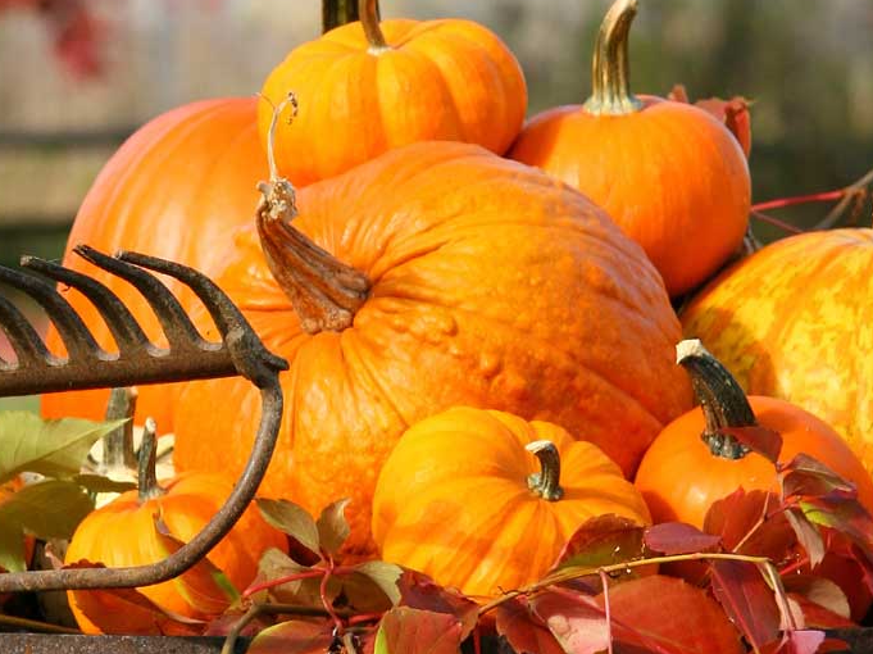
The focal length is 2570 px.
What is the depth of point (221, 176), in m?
1.601
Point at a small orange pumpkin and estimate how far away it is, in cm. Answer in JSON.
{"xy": [648, 164], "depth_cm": 144.7}
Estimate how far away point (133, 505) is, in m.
1.254
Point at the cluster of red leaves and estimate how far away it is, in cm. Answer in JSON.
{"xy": [624, 630], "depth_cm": 109.3}
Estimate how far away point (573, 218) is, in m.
1.335
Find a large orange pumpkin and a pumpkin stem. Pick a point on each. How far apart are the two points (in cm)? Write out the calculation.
Large orange pumpkin: pixel (436, 322), depth ≈ 129.1 cm
Pumpkin stem: pixel (303, 258), depth ≈ 128.7 cm
Difference across the image ≈ 7.4 cm
Depth difference = 129.1 - 128.7 = 0.4 cm
Distance = sqrt(difference across the image^2 + depth difference^2) = sqrt(7.4^2 + 0.4^2) = 7.4 cm
